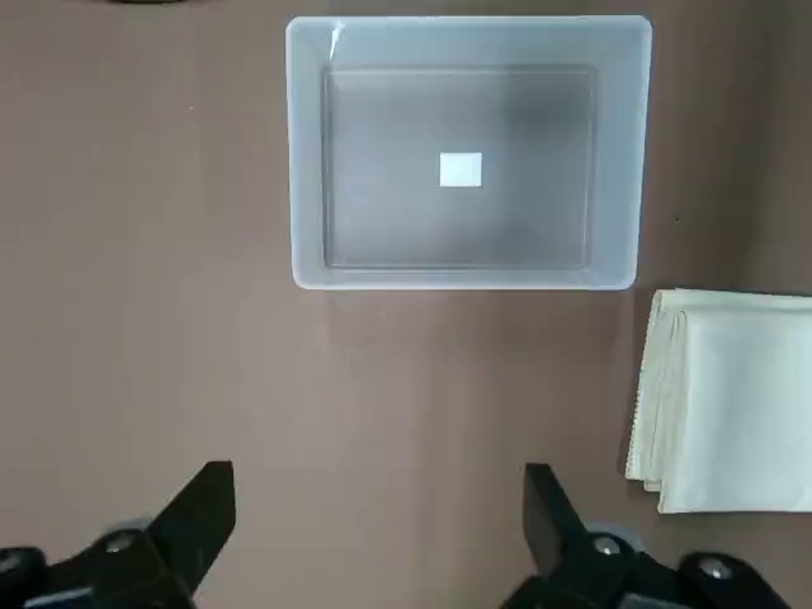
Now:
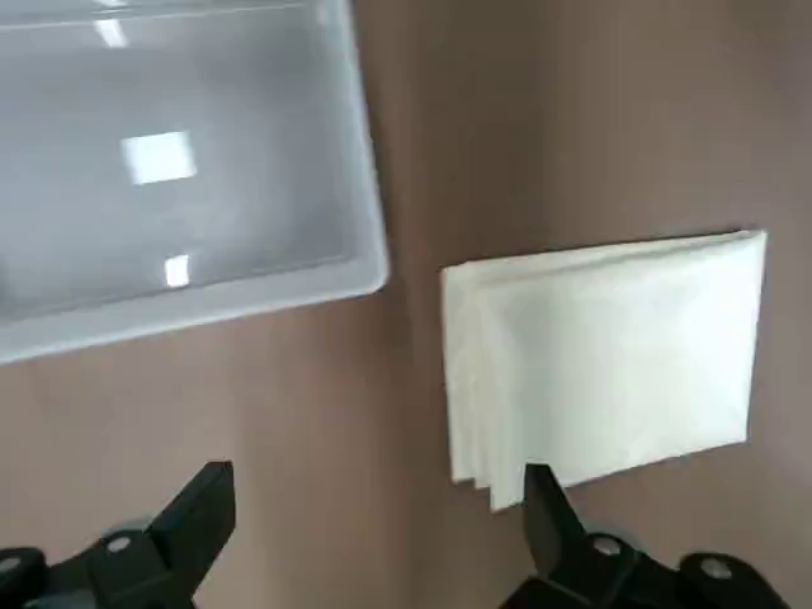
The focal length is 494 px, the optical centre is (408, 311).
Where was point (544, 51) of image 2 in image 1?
[780, 124]
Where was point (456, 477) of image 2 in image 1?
[629, 476]
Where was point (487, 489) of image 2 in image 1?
[657, 493]
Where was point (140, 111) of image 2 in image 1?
[455, 135]
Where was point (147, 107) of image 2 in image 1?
[461, 133]
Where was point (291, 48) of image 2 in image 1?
[572, 103]
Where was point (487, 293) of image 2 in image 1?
[692, 317]
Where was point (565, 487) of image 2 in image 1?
[730, 514]
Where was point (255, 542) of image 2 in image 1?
[453, 486]
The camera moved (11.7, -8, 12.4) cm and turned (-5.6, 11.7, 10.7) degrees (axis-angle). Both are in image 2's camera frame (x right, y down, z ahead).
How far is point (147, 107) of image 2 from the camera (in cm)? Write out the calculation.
In image 1: (461, 133)
Lens distortion: small
Corrected for the turn = (461, 133) rotated by (5.6, -11.7, -10.7) degrees = (320, 78)
Parallax in x = 320 - 147 = 173 px
Pixels from centre = 320 - 408 = -88 px
Depth = (focal length · move right - pixels from centre · move ahead) / parallax = (494 · 11.7 - (-88) · 12.4) / 173 = (5779.8 - (-1091.2)) / 173 = 6871 / 173 = 39.7 cm
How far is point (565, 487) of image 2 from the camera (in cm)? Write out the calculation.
In image 1: (730, 514)
Lens distortion: small
Corrected for the turn = (730, 514) rotated by (5.6, -11.7, -10.7) degrees = (618, 396)
Parallax in y = 396 - 487 = -91 px
Pixels from centre = 396 - 311 = 85 px
Depth = (focal length · move down - pixels from centre · move ahead) / parallax = (494 · (-8) - 85 · 12.4) / (-91) = (-3952 - 1054) / (-91) = -5006 / (-91) = 55.0 cm
